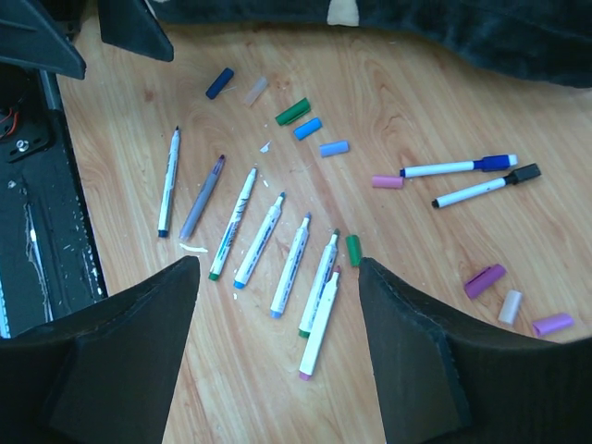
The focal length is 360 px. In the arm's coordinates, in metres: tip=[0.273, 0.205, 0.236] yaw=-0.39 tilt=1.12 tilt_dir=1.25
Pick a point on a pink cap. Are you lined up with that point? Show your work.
Pink cap: pixel (388, 181)
Going straight down, the gripper lands at: (315, 293)
Error right in the picture ≈ 0.075 m
Error up in the picture ≈ 0.111 m
Picture right, in the arm's axes = (cos(yaw), sin(yaw)) = (cos(-0.39), sin(-0.39)) = (0.925, -0.380)
Picture up, in the arm's axes = (-sin(yaw), cos(yaw)) = (0.380, 0.925)
Move = error right * picture right + error up * picture up = 0.075 * (0.925, -0.380) + 0.111 * (0.380, 0.925) = (0.112, 0.074) m
Goal = tip + move = (0.273, 0.205) + (0.112, 0.074) = (0.385, 0.279) m
Length of the move = sqrt(0.112^2 + 0.074^2) = 0.134 m
Lined up (within 0.02 m)? 0.134 >= 0.02, so no
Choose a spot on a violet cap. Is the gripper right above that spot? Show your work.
Violet cap: pixel (554, 324)
Going straight down, the gripper lands at: (315, 293)
Error right in the picture ≈ 0.211 m
Error up in the picture ≈ -0.028 m
Picture right, in the arm's axes = (cos(yaw), sin(yaw)) = (cos(-0.39), sin(-0.39)) = (0.925, -0.380)
Picture up, in the arm's axes = (-sin(yaw), cos(yaw)) = (0.380, 0.925)
Move = error right * picture right + error up * picture up = 0.211 * (0.925, -0.380) + (-0.028) * (0.380, 0.925) = (0.185, -0.106) m
Goal = tip + move = (0.273, 0.205) + (0.185, -0.106) = (0.458, 0.099) m
Length of the move = sqrt(0.185^2 + (-0.106)^2) = 0.213 m
Lined up (within 0.02 m)? 0.213 >= 0.02, so no
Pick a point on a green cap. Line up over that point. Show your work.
Green cap: pixel (293, 111)
Going straight down, the gripper lands at: (315, 293)
Error right in the picture ≈ -0.023 m
Error up in the picture ≈ 0.199 m
Picture right, in the arm's axes = (cos(yaw), sin(yaw)) = (cos(-0.39), sin(-0.39)) = (0.925, -0.380)
Picture up, in the arm's axes = (-sin(yaw), cos(yaw)) = (0.380, 0.925)
Move = error right * picture right + error up * picture up = -0.023 * (0.925, -0.380) + 0.199 * (0.380, 0.925) = (0.054, 0.193) m
Goal = tip + move = (0.273, 0.205) + (0.054, 0.193) = (0.327, 0.398) m
Length of the move = sqrt(0.054^2 + 0.193^2) = 0.200 m
Already lined up (within 0.02 m)? 0.200 >= 0.02, so no
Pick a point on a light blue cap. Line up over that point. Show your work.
Light blue cap: pixel (333, 149)
Going straight down, the gripper lands at: (315, 293)
Error right in the picture ≈ 0.021 m
Error up in the picture ≈ 0.151 m
Picture right, in the arm's axes = (cos(yaw), sin(yaw)) = (cos(-0.39), sin(-0.39)) = (0.925, -0.380)
Picture up, in the arm's axes = (-sin(yaw), cos(yaw)) = (0.380, 0.925)
Move = error right * picture right + error up * picture up = 0.021 * (0.925, -0.380) + 0.151 * (0.380, 0.925) = (0.077, 0.132) m
Goal = tip + move = (0.273, 0.205) + (0.077, 0.132) = (0.350, 0.337) m
Length of the move = sqrt(0.077^2 + 0.132^2) = 0.153 m
Already lined up (within 0.02 m)? 0.153 >= 0.02, so no
